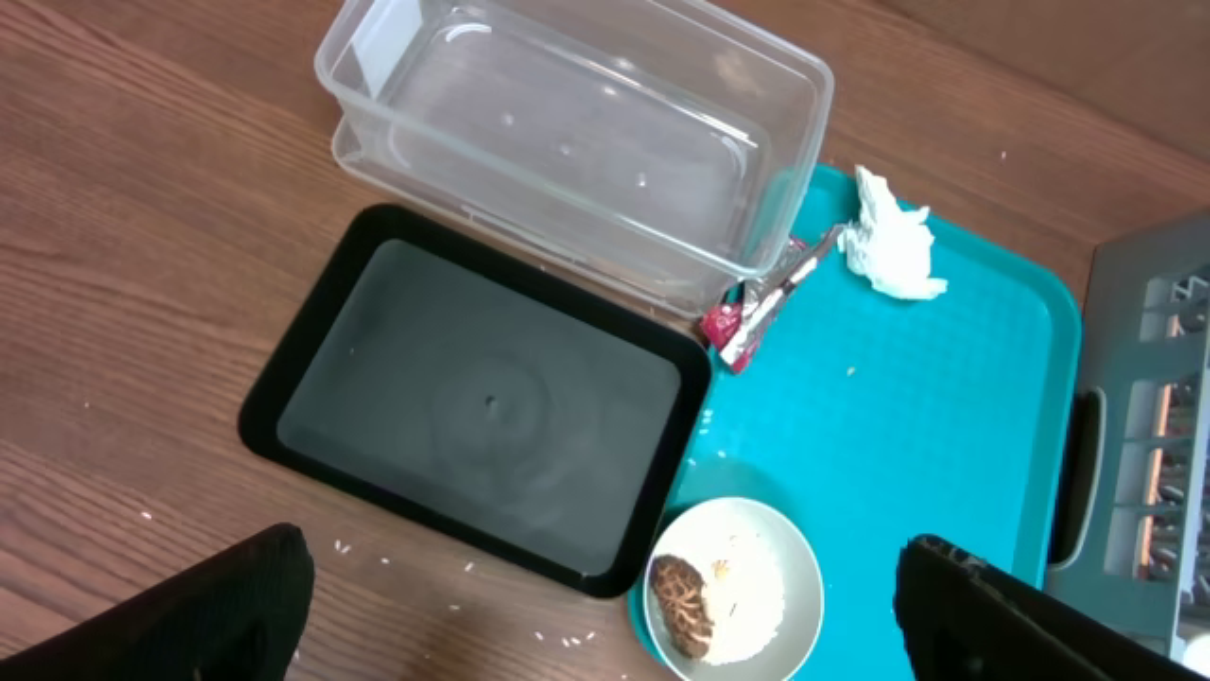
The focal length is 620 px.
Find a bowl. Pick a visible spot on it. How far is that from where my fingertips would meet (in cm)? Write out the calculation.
Where the fingertips would meet: at (600, 560), depth: about 9.5 cm
Bowl: at (725, 523), depth: about 43.5 cm
Ahead = object depth - fingertip depth = 43.5 - 9.5 = 34.0 cm
Right of the fingertips: about 8.5 cm
Down from the fingertips: about 9.4 cm
Total distance = sqrt(ahead^2 + right^2 + down^2) = sqrt(34.0^2 + 8.5^2 + 9.4^2) = 36.3 cm
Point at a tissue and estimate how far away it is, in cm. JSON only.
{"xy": [883, 244], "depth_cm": 48.7}
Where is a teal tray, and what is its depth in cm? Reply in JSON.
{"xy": [893, 453], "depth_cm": 48.2}
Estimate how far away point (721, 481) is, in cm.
45.0
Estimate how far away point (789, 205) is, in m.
0.405
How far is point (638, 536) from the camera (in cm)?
42.6
